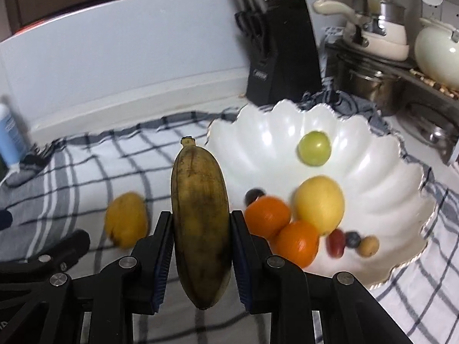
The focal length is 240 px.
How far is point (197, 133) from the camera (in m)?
0.412
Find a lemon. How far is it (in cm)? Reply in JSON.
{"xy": [319, 202], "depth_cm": 20.0}
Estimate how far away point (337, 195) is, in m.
0.199
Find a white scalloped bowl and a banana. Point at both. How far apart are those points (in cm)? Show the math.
White scalloped bowl: at (255, 149), depth ~ 32.6 cm
Banana: at (200, 202), depth ~ 10.5 cm
Difference across the image ~ 8.3 cm
Depth difference = 32.6 - 10.5 = 22.1 cm
Distance = sqrt(difference across the image**2 + depth difference**2) = sqrt(8.3**2 + 22.1**2) = 23.6 cm
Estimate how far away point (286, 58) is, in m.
0.398
